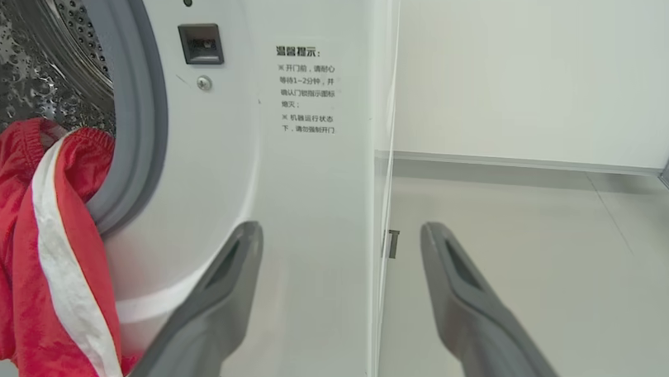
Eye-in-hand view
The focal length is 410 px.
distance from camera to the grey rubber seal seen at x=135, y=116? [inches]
10.1

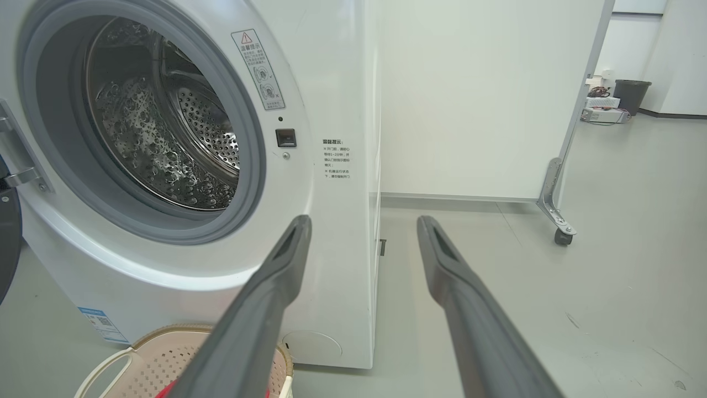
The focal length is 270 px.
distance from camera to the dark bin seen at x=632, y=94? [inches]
93.0

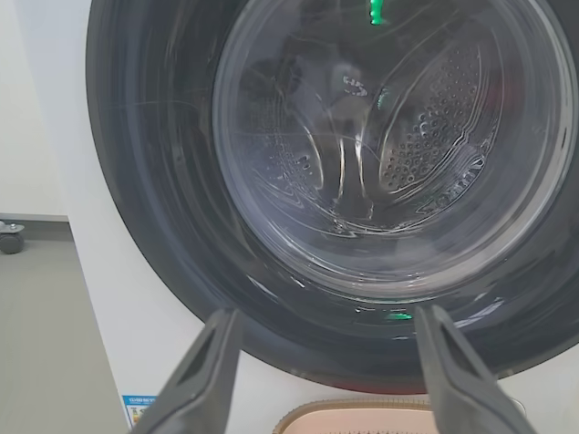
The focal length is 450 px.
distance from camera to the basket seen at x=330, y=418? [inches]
20.7

